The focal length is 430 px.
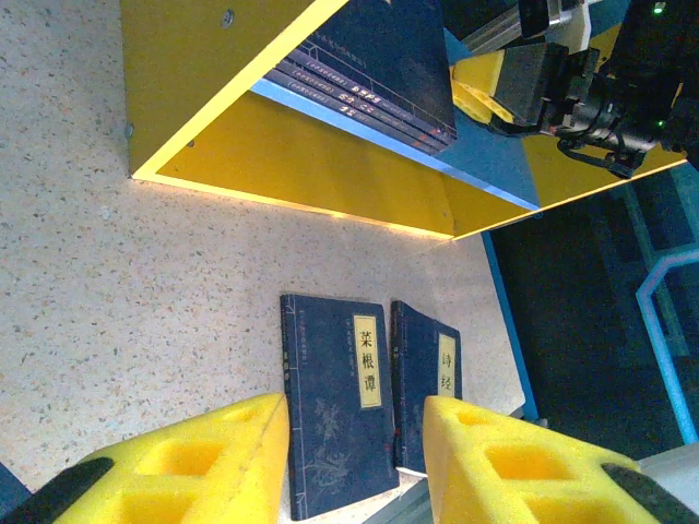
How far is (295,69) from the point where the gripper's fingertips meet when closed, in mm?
199

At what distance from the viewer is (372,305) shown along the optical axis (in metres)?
0.46

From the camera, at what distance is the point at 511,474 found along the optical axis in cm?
7.0

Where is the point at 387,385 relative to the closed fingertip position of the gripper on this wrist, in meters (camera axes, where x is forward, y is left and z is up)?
(0.354, -0.038, -0.097)

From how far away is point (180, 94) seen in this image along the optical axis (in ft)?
0.88

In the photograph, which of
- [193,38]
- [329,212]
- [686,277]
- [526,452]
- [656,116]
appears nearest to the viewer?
[526,452]

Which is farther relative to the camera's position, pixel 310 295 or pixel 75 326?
pixel 310 295

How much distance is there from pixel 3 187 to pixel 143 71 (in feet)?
0.40

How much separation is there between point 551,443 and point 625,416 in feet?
2.60

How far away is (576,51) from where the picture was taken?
344mm

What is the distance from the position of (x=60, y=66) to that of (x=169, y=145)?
0.10m

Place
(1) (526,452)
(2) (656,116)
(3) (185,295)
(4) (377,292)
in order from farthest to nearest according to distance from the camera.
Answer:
(4) (377,292) → (2) (656,116) → (3) (185,295) → (1) (526,452)

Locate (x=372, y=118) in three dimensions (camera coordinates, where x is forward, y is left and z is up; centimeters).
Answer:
(29.3, -1.6, 9.9)

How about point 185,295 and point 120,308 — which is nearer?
point 120,308

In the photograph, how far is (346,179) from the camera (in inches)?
19.47

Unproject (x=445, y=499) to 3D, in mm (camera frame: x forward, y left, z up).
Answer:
(73, -17, -41)

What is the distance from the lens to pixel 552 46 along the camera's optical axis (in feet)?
1.07

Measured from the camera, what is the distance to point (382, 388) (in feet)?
1.45

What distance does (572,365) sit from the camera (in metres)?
0.75

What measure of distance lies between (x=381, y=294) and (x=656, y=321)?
0.48 metres

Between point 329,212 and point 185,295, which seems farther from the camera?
point 329,212

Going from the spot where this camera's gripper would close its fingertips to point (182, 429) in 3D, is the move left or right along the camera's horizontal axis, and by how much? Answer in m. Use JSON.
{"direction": "left", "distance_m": 0.030}

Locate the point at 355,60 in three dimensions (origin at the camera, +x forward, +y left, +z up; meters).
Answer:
(0.260, -0.004, 0.123)

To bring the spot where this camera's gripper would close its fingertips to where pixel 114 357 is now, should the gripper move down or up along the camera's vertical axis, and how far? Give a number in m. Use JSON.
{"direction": "down", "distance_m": 0.028}

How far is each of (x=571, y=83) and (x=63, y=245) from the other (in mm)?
376

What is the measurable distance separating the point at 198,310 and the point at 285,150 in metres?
0.19

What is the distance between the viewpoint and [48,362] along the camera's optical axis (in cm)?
24.5
